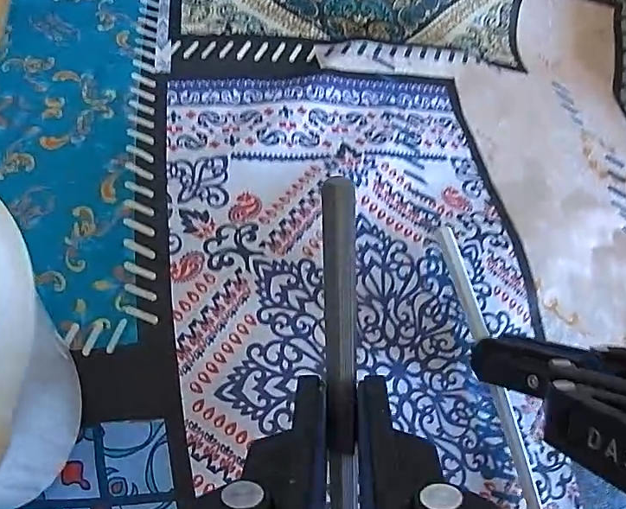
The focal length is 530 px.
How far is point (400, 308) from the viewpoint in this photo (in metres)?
0.231

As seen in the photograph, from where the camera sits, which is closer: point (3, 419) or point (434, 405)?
point (3, 419)

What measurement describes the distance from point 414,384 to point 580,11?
322 mm

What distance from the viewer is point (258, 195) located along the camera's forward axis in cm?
24.3

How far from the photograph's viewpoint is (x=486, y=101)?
0.308 metres

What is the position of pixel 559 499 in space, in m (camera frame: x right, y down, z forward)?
(0.110, 0.111, 0.202)

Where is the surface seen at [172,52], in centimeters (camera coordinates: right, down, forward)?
(-7.9, -11.2, 27.3)

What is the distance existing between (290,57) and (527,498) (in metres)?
0.260

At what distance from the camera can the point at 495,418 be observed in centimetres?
21.5

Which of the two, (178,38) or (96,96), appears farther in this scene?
(178,38)

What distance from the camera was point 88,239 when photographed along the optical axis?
0.698 ft

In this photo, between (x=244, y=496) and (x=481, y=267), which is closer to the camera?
(x=244, y=496)

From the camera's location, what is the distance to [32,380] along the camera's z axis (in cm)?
11.4

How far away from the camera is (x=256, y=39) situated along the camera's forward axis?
0.293 meters

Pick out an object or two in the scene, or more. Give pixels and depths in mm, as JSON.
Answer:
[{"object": "grey stick", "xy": [341, 291], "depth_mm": 110}, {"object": "patterned cloth", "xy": [431, 136], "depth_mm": 285}]

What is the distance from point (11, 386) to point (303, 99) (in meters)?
0.215

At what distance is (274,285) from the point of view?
22.3 cm

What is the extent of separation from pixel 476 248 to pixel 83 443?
0.196m
